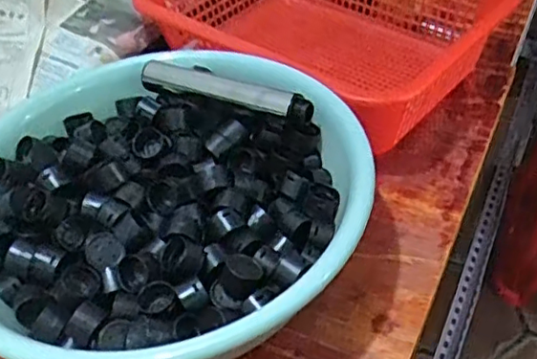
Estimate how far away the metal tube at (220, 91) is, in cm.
50.8
